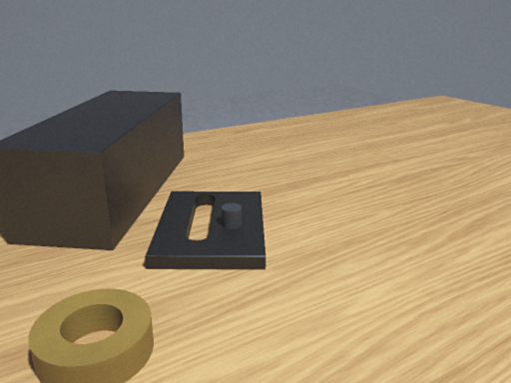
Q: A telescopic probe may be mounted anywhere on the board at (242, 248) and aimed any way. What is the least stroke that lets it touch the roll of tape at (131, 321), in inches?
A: 2.0 inches.
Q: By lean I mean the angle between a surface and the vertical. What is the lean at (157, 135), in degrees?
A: 0°.
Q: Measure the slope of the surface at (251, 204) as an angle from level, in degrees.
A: 0°.
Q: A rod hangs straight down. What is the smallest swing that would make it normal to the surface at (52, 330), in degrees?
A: 0°.
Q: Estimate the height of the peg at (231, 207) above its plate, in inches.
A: 0.6 inches.
